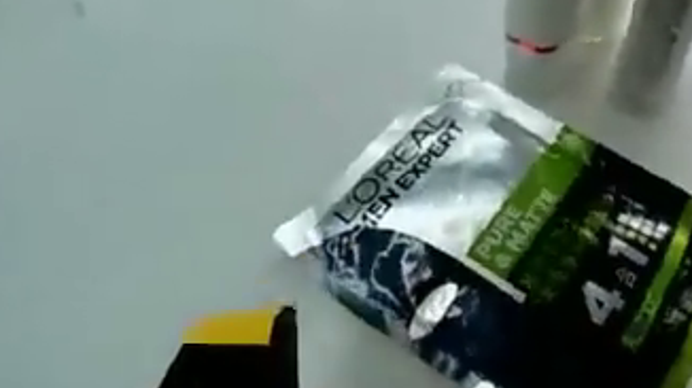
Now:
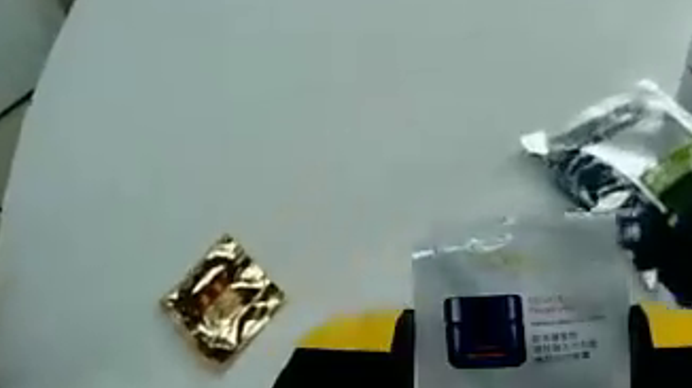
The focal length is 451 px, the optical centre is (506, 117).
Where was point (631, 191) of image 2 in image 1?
[461, 279]
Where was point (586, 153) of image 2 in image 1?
[379, 229]
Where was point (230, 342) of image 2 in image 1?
out of view
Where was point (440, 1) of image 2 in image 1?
[173, 23]
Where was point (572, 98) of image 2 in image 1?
[344, 131]
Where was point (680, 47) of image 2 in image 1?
out of view
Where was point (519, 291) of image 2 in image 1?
out of view
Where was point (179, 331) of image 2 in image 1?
out of view
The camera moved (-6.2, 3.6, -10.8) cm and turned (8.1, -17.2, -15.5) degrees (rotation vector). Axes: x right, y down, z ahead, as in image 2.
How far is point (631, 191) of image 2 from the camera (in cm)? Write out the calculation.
Match in image 1: (461, 279)
Lens distortion: too large to triangulate
Estimated depth: about 25.2 cm
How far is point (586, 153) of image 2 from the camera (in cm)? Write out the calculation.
Match in image 1: (379, 229)
Lens distortion: small
With the camera's turn undone = (379, 229) rotated by (-8.1, 17.2, 15.5) degrees = (481, 272)
Disparity in y = 272 - 153 = 119 px
Pixels from centre = 272 - 117 = 155 px
Depth = (focal length * move down - pixels from centre * move ahead) / disparity = (451 * 3.6 - 155 * (-10.8)) / 119 = (1623.6 - (-1674)) / 119 = 3297.6 / 119 = 27.7 cm
